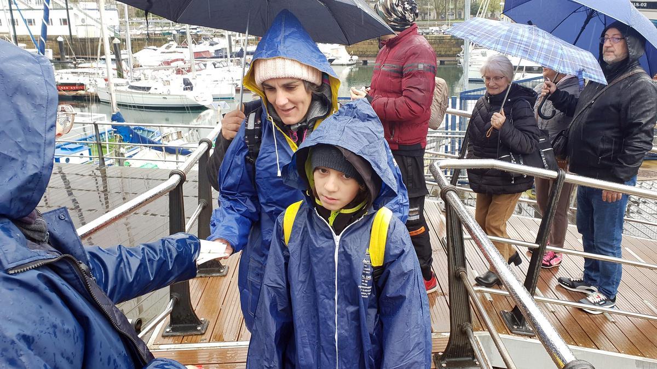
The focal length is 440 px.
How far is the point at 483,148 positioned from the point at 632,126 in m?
0.94

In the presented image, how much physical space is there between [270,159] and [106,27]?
12954mm

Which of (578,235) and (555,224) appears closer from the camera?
(555,224)

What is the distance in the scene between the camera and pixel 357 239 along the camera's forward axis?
1518 millimetres

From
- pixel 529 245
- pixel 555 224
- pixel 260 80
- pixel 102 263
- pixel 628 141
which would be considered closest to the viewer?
pixel 102 263

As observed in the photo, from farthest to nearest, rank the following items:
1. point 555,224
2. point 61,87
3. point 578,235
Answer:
point 61,87 → point 578,235 → point 555,224

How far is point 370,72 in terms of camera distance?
3512 cm

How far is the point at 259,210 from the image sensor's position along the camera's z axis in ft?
6.48

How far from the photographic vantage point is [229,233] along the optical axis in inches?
71.9

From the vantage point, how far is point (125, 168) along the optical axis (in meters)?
9.45

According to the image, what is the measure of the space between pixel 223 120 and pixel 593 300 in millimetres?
2860

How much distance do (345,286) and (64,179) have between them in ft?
28.8

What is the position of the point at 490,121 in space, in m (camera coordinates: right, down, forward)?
(1.16, -0.45, 3.16)

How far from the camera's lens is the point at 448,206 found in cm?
231

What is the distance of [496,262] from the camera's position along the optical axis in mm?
1705

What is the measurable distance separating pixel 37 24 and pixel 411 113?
98.7 ft

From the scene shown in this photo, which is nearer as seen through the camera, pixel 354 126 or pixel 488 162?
pixel 354 126

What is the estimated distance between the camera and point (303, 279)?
1.56m

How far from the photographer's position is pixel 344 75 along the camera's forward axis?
31344mm

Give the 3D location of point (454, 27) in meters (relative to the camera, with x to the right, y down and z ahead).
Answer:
(0.93, -1.16, 3.25)

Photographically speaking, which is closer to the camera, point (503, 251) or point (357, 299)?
point (357, 299)

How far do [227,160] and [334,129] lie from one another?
66cm

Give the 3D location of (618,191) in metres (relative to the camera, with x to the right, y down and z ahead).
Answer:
(1.61, 0.04, 2.46)
